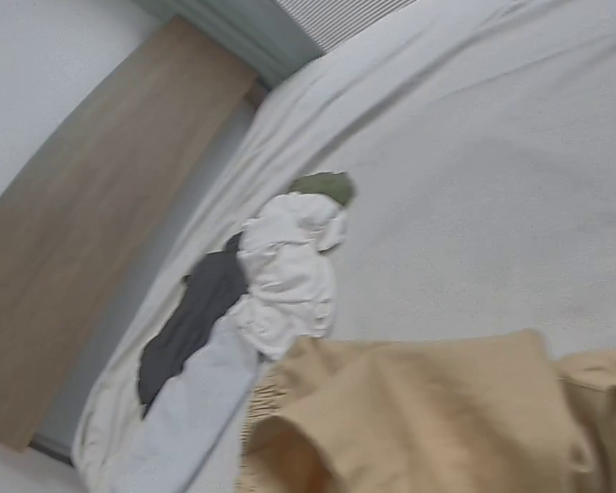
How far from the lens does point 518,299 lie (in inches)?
10.85

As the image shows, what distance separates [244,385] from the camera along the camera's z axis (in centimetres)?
43.2

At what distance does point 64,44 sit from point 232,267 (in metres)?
1.090

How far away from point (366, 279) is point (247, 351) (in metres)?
0.178

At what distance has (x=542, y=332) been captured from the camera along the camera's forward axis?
0.245m

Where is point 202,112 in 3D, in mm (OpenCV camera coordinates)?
(-346, -468, 1217)

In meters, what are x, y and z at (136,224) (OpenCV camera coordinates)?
(-0.481, -0.074, 0.983)

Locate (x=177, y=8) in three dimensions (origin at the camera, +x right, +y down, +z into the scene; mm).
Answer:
(-441, -904, 1230)

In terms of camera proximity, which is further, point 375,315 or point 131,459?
point 131,459

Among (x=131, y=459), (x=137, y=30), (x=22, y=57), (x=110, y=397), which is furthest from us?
(x=137, y=30)

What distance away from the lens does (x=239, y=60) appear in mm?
1383

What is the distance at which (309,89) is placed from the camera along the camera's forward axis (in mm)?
1066

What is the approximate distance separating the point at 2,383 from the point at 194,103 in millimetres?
1040

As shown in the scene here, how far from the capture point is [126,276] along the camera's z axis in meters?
0.984

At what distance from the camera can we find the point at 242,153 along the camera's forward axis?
113.6 centimetres

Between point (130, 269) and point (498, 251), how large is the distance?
37.92 inches

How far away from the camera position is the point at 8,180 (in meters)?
0.819

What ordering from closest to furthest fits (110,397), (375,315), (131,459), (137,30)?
1. (375,315)
2. (131,459)
3. (110,397)
4. (137,30)

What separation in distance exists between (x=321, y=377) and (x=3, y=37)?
54.20 inches

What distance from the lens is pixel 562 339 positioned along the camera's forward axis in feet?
0.762

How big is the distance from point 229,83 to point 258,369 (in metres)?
1.179

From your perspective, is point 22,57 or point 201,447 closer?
point 201,447

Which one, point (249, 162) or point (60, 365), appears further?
point (249, 162)
